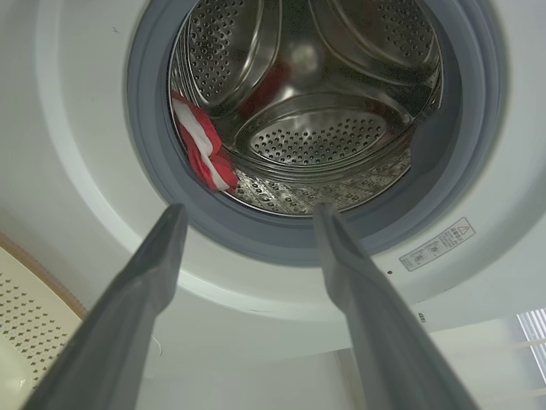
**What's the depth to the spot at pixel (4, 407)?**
40.6 centimeters

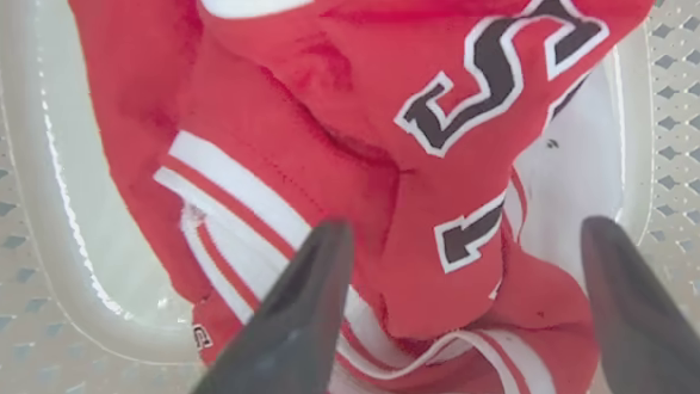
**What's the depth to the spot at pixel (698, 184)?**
22.0 centimeters

